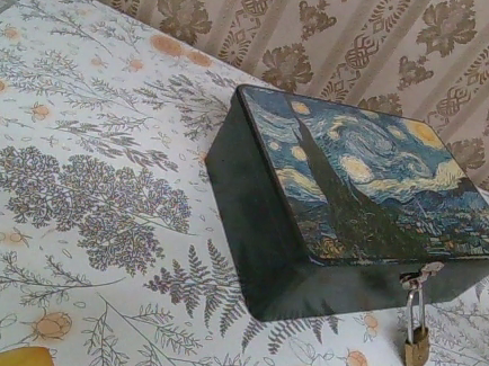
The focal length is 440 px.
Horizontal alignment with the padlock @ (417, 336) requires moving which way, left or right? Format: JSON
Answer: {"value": "right"}
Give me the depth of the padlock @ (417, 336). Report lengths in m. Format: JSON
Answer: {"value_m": 0.360}
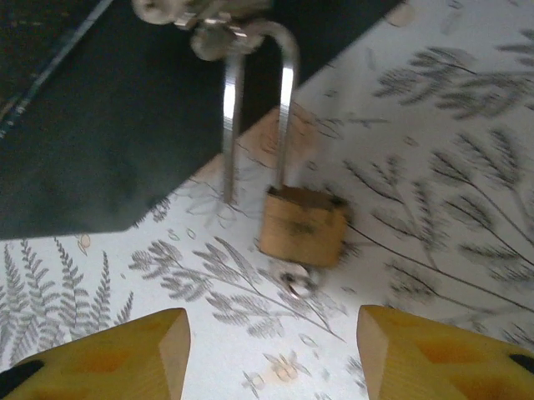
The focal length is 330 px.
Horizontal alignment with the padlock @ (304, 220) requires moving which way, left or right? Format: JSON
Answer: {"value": "right"}
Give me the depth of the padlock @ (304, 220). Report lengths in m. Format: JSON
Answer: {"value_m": 0.114}
